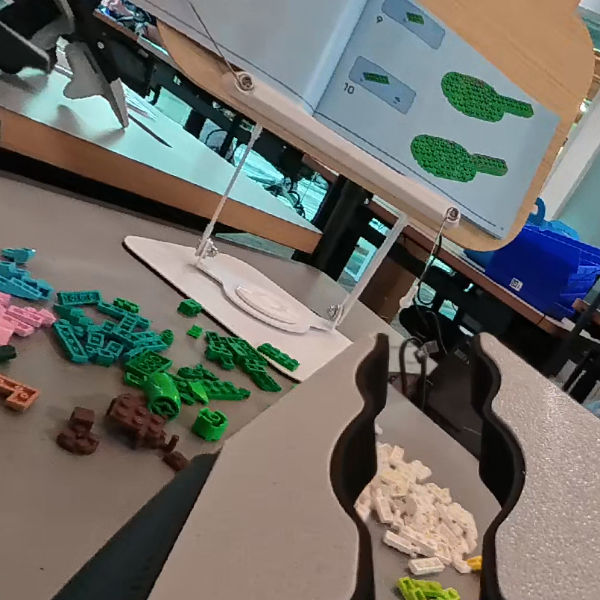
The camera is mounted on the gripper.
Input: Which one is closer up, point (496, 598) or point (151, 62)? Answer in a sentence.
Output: Point (496, 598) is closest.
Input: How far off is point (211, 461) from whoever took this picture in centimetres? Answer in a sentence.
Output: The camera is 10 cm from point (211, 461).
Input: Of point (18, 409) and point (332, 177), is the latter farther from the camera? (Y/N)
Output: Y
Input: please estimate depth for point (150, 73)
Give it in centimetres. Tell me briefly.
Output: Depth: 356 cm.
